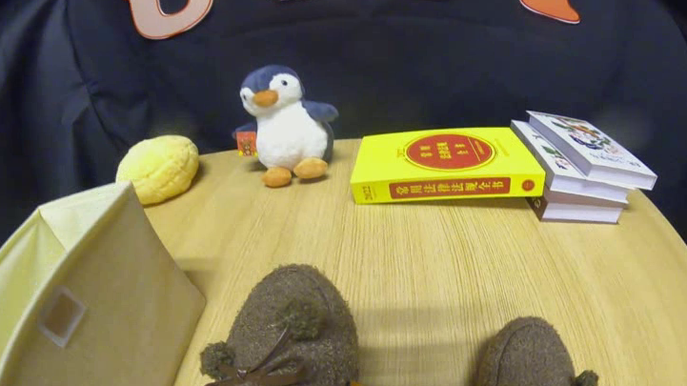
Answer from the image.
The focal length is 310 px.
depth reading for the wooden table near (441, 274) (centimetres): 31.2
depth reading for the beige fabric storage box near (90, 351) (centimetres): 13.1
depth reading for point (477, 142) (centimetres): 45.9
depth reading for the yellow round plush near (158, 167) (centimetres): 48.1
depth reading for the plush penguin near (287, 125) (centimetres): 48.3
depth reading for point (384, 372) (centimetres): 22.1
